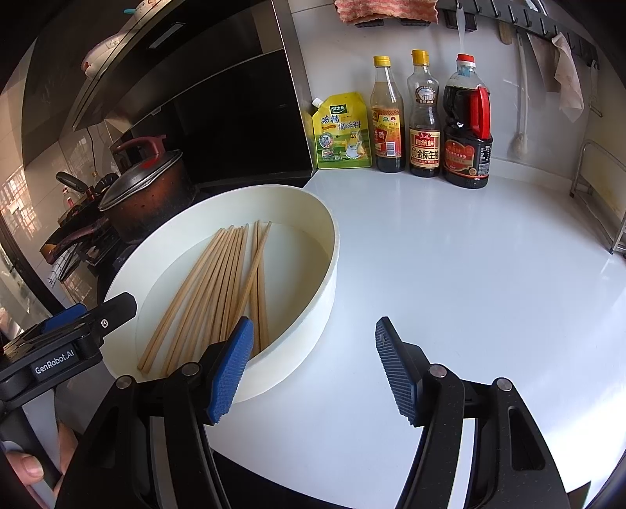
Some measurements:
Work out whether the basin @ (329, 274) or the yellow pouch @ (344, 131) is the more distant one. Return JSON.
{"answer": "yellow pouch"}
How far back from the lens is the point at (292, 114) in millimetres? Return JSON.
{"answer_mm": 422}
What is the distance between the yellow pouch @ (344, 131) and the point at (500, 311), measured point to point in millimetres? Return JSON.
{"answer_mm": 457}
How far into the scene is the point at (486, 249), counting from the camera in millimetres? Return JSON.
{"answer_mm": 262}
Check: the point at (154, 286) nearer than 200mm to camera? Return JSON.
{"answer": false}
